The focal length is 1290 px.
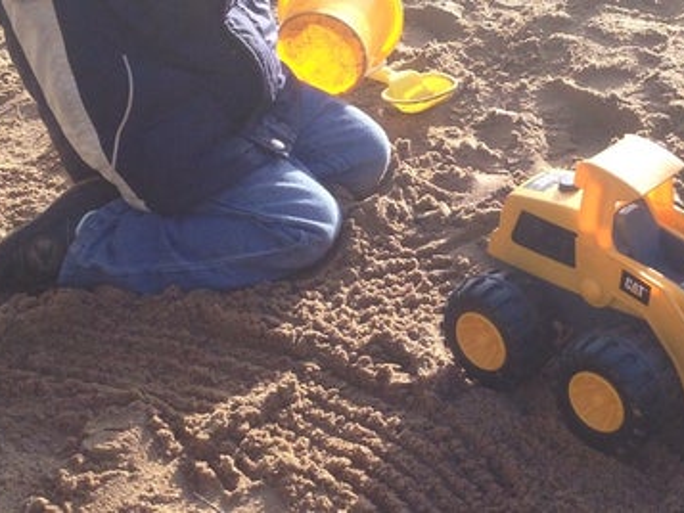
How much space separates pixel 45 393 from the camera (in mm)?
2131

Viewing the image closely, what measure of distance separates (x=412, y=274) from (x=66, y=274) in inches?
24.7

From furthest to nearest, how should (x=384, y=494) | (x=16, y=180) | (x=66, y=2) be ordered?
(x=16, y=180), (x=66, y=2), (x=384, y=494)

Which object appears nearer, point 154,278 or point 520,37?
point 154,278

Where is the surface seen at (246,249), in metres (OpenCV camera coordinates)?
(-0.17, -0.01, 2.38)

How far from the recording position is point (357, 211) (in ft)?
8.31

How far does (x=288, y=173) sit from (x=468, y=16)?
90cm

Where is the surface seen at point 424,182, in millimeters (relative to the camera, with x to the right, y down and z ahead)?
(167, -150, 2611)

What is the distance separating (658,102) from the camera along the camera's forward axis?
271cm

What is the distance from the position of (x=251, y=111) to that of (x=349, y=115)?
0.89ft

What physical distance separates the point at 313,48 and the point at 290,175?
43 centimetres

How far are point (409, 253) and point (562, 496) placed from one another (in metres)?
0.71

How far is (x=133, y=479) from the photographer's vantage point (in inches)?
75.6

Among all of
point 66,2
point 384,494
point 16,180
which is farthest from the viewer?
point 16,180

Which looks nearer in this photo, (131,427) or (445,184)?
(131,427)

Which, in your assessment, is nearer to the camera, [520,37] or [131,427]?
[131,427]

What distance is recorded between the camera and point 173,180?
2418mm

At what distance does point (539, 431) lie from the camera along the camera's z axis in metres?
1.94

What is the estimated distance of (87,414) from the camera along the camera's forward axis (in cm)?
206

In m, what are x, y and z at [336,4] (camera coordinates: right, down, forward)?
(-0.01, -0.53, 2.73)

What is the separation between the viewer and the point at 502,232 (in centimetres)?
199

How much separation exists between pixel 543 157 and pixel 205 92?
0.70 metres

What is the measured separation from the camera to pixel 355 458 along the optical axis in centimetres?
194
